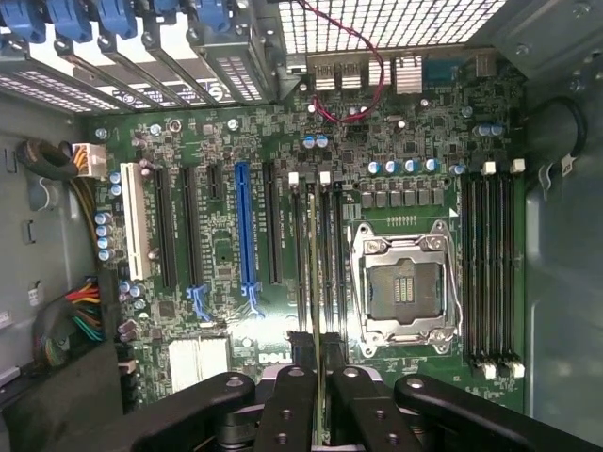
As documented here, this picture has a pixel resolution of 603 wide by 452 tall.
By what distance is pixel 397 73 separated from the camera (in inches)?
9.45

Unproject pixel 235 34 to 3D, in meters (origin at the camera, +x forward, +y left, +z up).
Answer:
(0.163, 0.029, 0.087)

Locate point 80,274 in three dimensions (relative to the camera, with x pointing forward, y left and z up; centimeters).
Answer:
(27.2, 16.3, -3.3)

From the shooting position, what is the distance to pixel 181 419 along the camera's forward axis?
0.082 metres

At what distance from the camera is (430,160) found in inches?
10.49

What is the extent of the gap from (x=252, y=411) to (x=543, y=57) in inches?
8.83

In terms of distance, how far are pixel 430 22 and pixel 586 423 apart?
25.4 cm

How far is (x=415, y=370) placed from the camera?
287 mm

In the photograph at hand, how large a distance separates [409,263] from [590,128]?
5.34 inches

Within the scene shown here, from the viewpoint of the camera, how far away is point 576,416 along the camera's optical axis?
0.761ft

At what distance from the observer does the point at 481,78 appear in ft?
0.822

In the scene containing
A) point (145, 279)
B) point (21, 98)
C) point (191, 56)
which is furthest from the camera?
point (145, 279)

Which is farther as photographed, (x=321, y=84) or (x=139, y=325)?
(x=139, y=325)

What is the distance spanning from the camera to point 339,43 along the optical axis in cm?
22.1

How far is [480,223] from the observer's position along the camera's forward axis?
10.74 inches

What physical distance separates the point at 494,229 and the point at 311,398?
0.762 ft

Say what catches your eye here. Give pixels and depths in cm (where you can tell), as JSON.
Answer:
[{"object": "ram", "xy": [317, 377]}, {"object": "empty processor socket", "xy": [405, 287], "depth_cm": 27.9}]

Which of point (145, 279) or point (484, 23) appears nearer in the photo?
point (484, 23)
